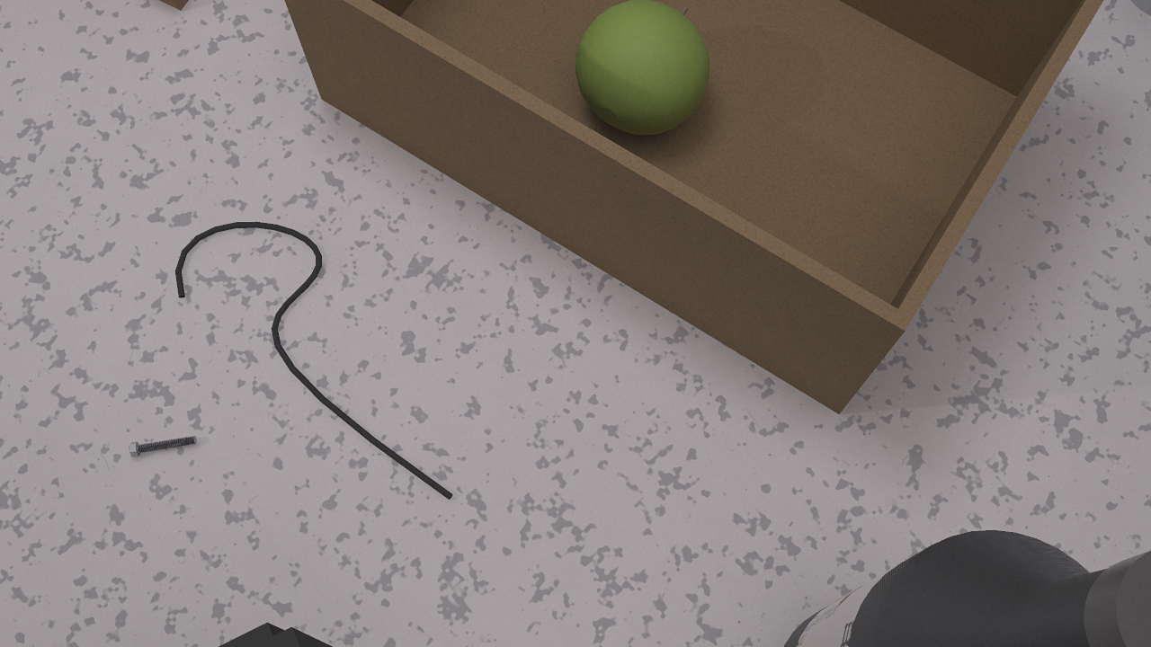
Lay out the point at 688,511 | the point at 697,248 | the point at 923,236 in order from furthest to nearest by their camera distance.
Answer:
1. the point at 923,236
2. the point at 688,511
3. the point at 697,248

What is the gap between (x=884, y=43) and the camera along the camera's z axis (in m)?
0.642

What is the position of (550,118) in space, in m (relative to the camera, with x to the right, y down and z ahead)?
(-0.010, -0.081, 0.496)

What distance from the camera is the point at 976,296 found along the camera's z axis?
0.600 m

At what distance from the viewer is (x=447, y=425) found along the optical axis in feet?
1.895

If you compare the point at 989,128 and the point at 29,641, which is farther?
the point at 989,128

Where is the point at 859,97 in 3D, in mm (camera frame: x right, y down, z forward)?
(143, -114, 632)

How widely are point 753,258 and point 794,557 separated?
0.489 feet

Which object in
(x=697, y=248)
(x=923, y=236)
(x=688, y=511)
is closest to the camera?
(x=697, y=248)

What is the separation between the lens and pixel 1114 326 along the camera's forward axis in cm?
59.5

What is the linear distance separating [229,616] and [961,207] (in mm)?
354

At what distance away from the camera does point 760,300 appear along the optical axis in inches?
20.56

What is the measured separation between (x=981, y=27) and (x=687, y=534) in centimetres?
28.3

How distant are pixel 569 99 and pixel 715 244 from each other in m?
0.164

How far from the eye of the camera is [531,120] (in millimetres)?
504

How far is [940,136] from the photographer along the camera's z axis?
2.050 ft

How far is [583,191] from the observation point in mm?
535

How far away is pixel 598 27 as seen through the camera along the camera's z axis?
1.907ft

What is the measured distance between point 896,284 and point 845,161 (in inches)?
2.69

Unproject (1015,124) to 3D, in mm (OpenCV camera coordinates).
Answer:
(175, -79, 496)

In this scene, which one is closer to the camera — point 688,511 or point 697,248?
point 697,248

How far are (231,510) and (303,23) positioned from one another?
0.727 feet

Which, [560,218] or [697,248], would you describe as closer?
[697,248]
